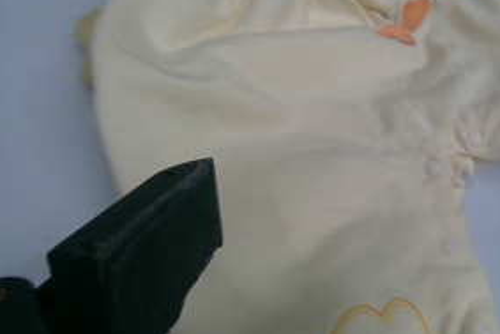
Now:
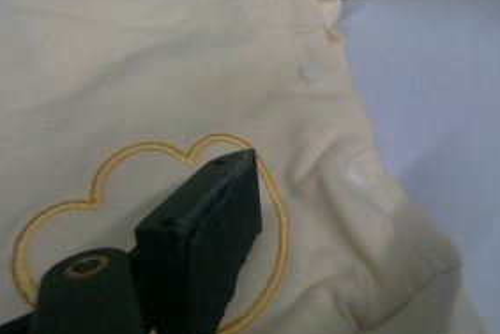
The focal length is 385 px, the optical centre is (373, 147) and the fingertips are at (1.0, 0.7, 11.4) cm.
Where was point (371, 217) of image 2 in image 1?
out of view
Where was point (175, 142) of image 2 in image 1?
[373, 304]
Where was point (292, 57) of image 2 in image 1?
[436, 234]
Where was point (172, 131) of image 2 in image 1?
[370, 296]
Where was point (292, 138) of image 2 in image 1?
[442, 302]
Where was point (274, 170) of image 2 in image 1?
[432, 328]
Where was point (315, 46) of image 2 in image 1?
[451, 227]
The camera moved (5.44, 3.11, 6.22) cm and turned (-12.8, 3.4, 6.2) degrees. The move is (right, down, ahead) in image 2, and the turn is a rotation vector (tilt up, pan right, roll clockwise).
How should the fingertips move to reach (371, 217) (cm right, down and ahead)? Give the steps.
Match in image 1: out of view, so can't triangulate
Depth by eye ≈ 10.6 cm
Right of the camera = (x - centre x) × depth / focal length = (371 - 373) × 10.6 / 385 = -0.1 cm
Down from the camera = (y - centre y) × depth / focal length = (217 - 147) × 10.6 / 385 = 1.9 cm
From the fingertips = (right, down, depth) - fingertips = (-0.1, 1.9, 10.6) - (1.0, 0.7, 11.4) = (-1.1, 1.2, -0.8) cm
Between the fingers? yes
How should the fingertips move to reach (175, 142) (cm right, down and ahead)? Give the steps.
Match in image 1: (373, 304)
Lens distortion: small
Corrected for the turn = (373, 304) rotated by (12.8, -3.4, -6.2) degrees = (362, 211)
Disparity in x = 362 - 175 = 187 px
Pixels from centre = 362 - 373 = -11 px
Depth = (focal length × move right - pixels from centre × move ahead) / disparity = (385 × 5.44 - (-11) × 6.22) / 187 = (2094.4 - (-68.42)) / 187 = 2162.82 / 187 = 11.6 cm
Right of the camera = (x - centre x) × depth / focal length = (175 - 373) × 11.6 / 385 = -6.0 cm
Down from the camera = (y - centre y) × depth / focal length = (142 - 147) × 11.6 / 385 = -0.2 cm
From the fingertips = (right, down, depth) - fingertips = (-6.0, -0.2, 11.6) - (1.0, 0.7, 11.4) = (-7.0, -0.9, 0.2) cm
Between the fingers? no
